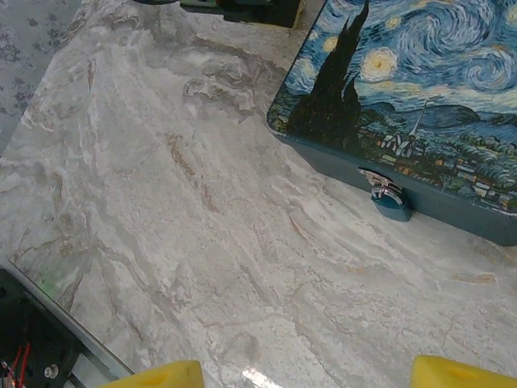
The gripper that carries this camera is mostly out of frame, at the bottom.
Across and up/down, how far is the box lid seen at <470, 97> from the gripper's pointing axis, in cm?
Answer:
The gripper should go 8.8 cm to the right and 5.2 cm up.
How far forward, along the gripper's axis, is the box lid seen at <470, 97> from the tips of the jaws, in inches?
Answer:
Roughly 5.5 in ahead of the tips.
